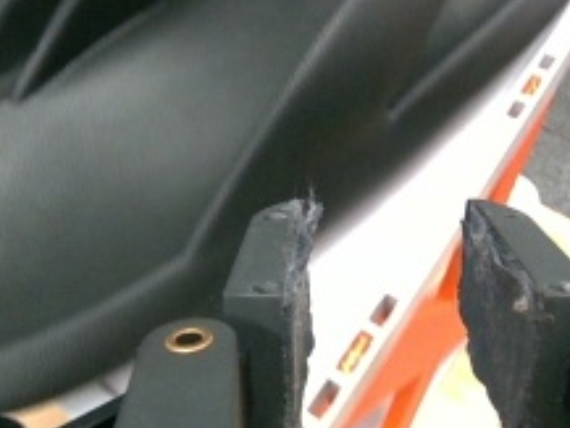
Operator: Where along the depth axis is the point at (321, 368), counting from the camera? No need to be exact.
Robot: Its depth is about 14 centimeters.
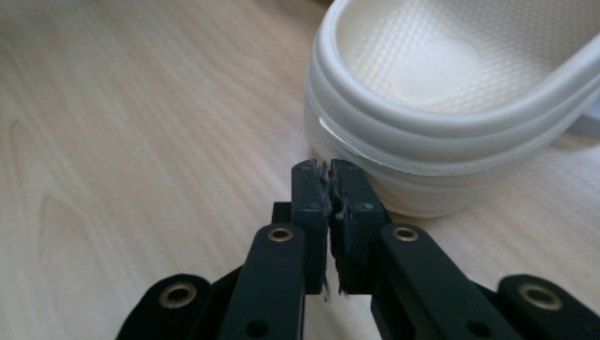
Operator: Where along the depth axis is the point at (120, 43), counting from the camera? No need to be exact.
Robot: Its depth is about 20 centimeters.
